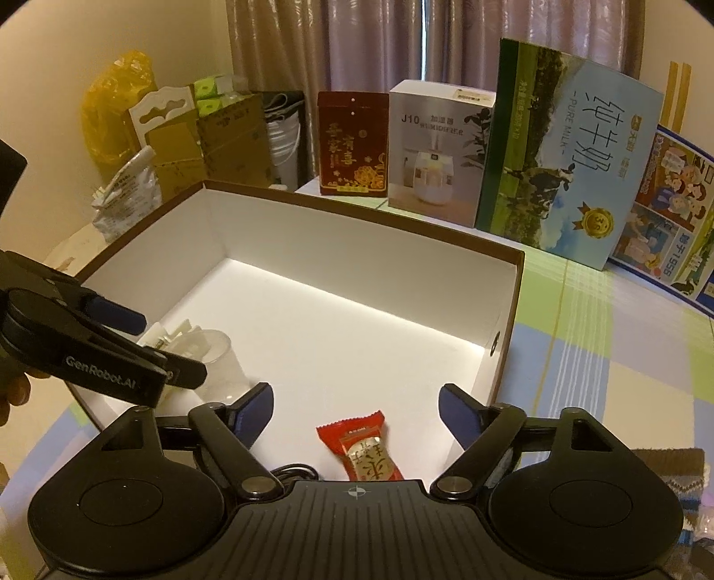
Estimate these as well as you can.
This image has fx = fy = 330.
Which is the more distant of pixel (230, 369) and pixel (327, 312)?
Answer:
pixel (327, 312)
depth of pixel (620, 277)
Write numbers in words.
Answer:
three hundred seventy-two millimetres
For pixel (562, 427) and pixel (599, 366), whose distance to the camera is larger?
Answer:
pixel (599, 366)
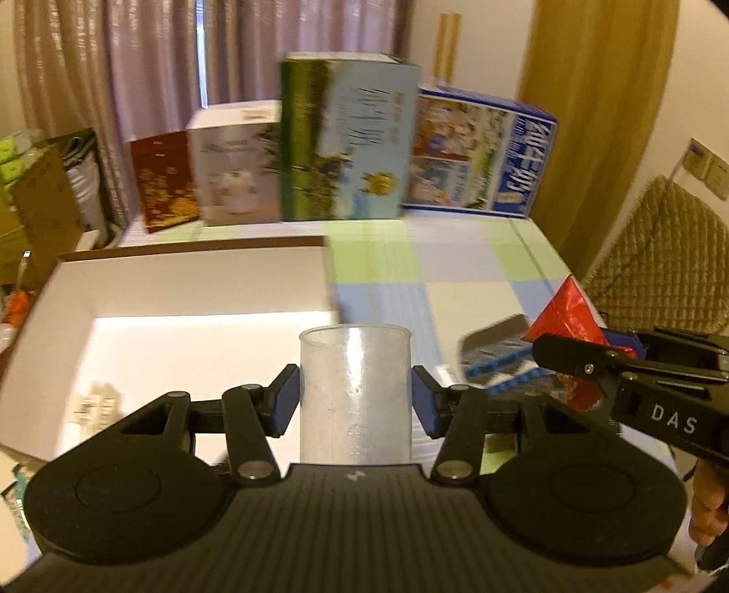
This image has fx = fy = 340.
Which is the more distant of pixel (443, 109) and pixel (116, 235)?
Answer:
pixel (116, 235)
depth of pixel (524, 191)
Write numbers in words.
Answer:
five hundred ninety-five millimetres
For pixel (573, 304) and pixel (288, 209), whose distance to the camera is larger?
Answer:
pixel (288, 209)
